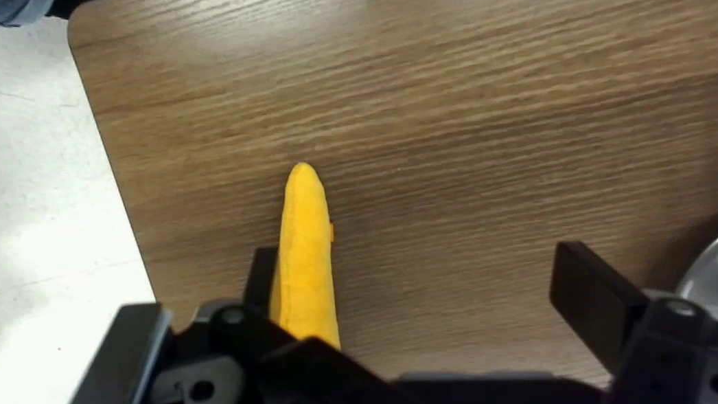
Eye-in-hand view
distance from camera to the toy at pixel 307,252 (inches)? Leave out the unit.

8.8

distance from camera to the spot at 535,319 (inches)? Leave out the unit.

11.6

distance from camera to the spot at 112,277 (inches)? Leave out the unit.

41.6

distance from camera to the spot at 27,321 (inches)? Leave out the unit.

42.9

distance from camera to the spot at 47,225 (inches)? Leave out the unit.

40.3

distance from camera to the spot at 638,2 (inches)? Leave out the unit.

9.8

